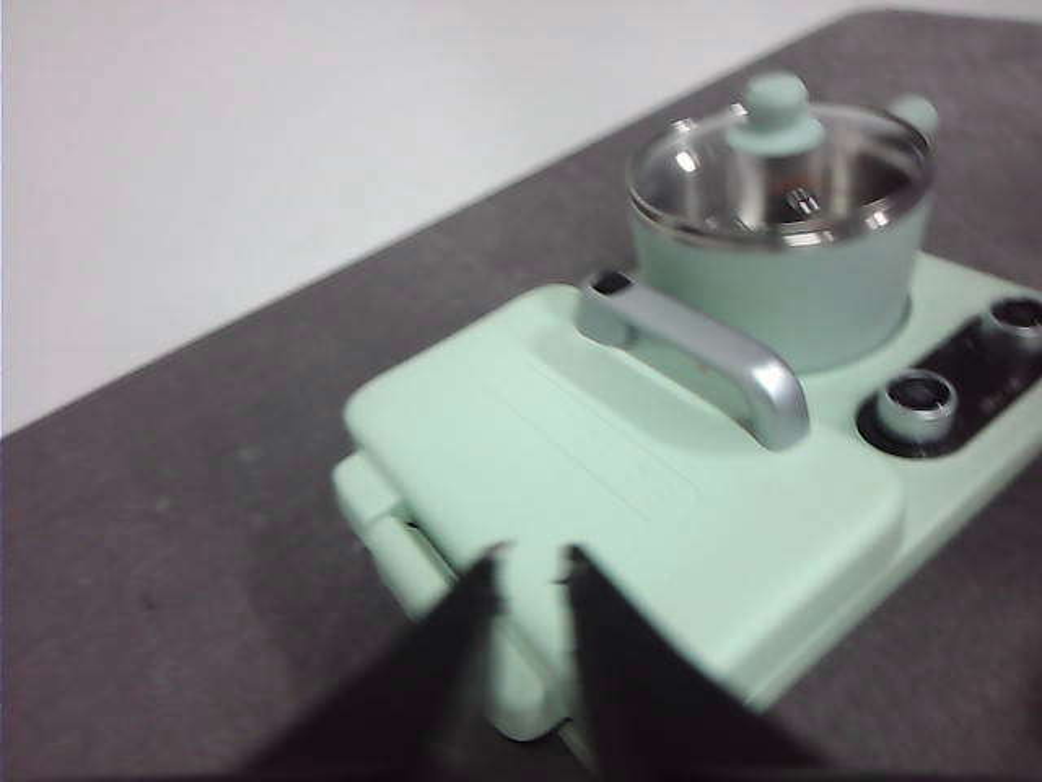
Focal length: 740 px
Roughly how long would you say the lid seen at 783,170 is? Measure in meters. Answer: About 0.156m
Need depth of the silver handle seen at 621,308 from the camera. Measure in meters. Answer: About 0.366m
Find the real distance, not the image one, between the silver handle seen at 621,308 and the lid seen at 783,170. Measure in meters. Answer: About 0.115m
